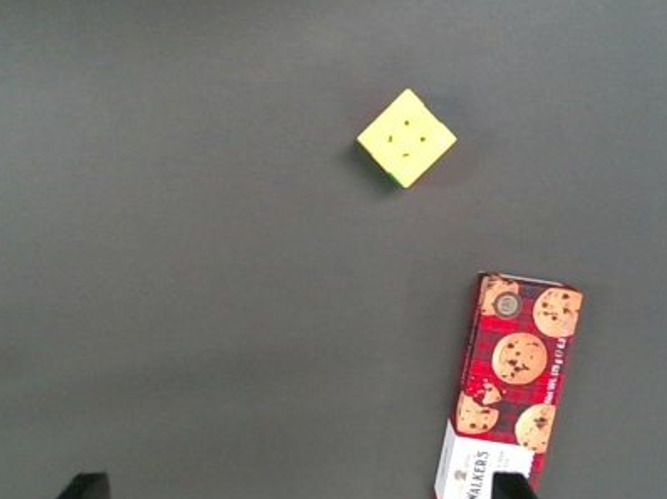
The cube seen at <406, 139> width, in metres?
~0.058 m
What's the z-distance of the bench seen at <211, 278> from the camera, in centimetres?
~58.8 cm
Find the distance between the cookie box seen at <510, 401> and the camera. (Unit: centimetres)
~57.0 cm
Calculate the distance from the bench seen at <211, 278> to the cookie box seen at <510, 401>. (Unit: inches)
~11.3 in
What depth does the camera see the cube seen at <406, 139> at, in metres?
~0.513 m
